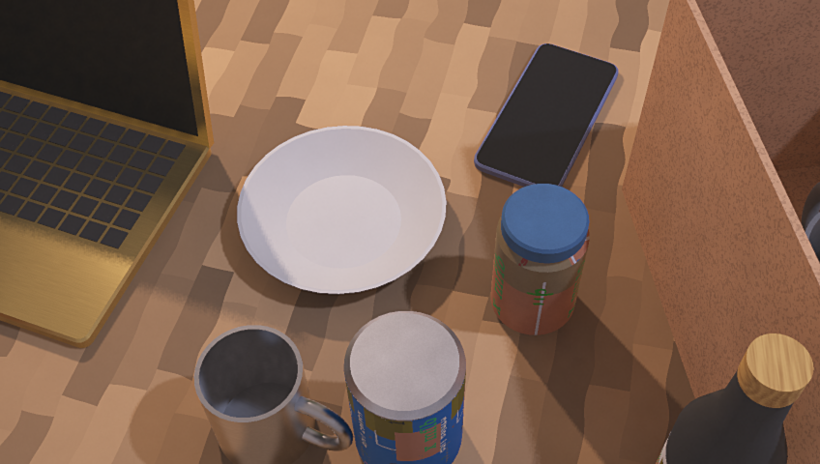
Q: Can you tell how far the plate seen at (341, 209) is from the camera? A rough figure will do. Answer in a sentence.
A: It's about 793mm away.
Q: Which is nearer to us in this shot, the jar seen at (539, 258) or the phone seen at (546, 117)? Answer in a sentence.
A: I'd say the jar.
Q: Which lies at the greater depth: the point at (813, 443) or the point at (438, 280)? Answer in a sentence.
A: The point at (438, 280) is the more distant one.
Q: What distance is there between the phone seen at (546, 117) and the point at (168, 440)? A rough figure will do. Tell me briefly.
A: Best guess: 403mm.
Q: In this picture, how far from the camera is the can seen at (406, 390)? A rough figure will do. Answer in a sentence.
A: I'd estimate 583mm.
